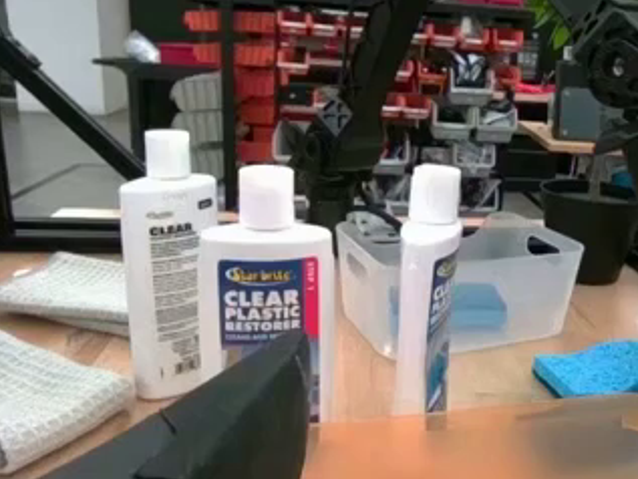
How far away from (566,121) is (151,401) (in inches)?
84.56

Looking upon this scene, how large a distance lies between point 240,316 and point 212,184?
14.0cm

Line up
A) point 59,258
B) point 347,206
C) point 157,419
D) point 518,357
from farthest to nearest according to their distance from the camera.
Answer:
point 347,206 > point 59,258 > point 518,357 > point 157,419

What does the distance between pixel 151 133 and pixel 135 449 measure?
0.374 metres

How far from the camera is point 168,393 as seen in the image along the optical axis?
46.1cm

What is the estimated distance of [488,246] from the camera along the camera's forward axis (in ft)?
2.038

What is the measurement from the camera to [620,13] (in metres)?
0.411

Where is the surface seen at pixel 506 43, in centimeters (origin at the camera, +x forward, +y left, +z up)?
(226.1, -66.9, 70.3)

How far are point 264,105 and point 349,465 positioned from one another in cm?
253.0

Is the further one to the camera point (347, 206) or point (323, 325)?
point (347, 206)

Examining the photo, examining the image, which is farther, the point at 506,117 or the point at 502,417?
the point at 506,117

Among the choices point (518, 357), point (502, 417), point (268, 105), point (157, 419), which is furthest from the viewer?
point (268, 105)

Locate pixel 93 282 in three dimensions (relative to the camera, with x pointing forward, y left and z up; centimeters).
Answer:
(61.7, 19.4, -3.9)

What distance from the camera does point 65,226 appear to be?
0.800 m

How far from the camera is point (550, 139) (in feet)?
7.526

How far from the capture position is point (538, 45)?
2.511 metres

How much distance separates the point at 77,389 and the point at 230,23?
2.408m

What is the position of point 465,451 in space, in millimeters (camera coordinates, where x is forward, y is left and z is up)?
(322, -75, -109)

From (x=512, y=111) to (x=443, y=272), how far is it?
2178 millimetres

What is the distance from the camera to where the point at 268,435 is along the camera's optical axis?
8.6cm

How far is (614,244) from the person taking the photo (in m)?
0.657

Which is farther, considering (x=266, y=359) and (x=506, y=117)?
(x=506, y=117)

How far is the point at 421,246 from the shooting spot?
0.309 metres
